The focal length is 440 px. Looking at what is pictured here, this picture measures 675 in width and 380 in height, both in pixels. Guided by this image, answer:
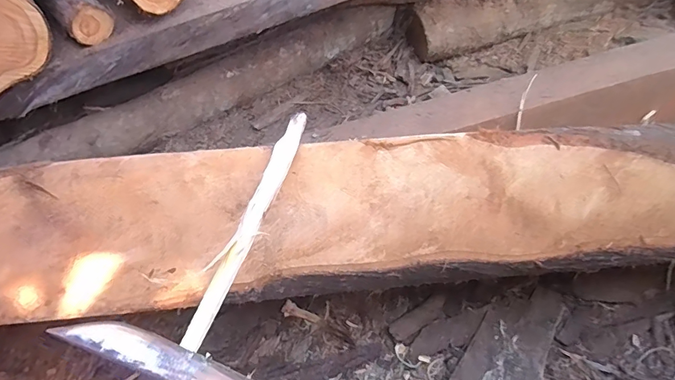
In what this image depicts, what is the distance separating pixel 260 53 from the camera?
4.745 feet

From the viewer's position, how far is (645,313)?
3.162 feet

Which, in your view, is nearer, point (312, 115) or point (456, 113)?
point (456, 113)

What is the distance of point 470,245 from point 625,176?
1.068 feet

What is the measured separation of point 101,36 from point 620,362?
1.367 m

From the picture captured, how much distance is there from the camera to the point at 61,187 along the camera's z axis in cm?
78.0

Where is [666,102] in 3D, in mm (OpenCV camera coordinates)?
(893, -239, 1219)

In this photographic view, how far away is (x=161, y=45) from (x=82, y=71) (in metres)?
0.201

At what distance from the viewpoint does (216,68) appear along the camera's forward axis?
1.407 meters

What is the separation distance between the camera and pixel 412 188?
81.6cm

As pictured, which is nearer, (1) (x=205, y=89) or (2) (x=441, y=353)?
(2) (x=441, y=353)

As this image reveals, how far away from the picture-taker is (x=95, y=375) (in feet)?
3.221

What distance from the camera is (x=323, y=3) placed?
1155 mm

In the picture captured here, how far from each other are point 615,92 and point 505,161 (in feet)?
1.917

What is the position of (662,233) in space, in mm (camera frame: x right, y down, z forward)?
(598, 80, 833)

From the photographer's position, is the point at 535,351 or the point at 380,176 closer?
the point at 380,176

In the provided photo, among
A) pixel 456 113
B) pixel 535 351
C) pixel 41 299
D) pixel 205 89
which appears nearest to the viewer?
pixel 41 299

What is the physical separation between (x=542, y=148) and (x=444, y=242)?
0.261 meters

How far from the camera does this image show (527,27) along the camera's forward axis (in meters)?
1.614

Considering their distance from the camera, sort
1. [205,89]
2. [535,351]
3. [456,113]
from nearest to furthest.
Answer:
[535,351], [456,113], [205,89]

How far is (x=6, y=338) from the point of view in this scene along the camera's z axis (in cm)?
109.8

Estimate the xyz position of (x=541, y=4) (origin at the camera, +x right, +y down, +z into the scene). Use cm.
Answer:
(74.4, -67.8, 161.3)

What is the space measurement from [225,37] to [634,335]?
1.159 m
